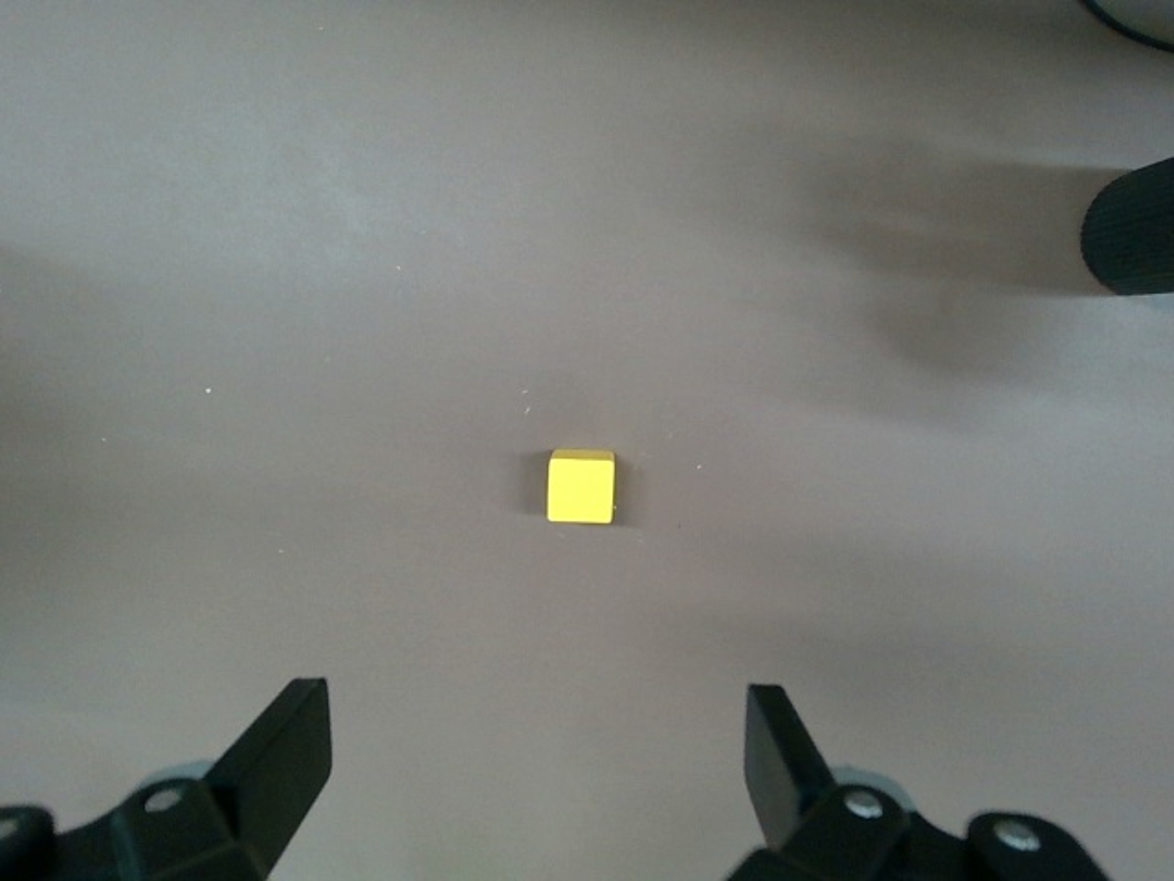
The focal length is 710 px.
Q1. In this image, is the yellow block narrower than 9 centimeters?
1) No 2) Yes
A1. 2)

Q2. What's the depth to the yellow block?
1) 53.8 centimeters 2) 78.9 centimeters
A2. 1)

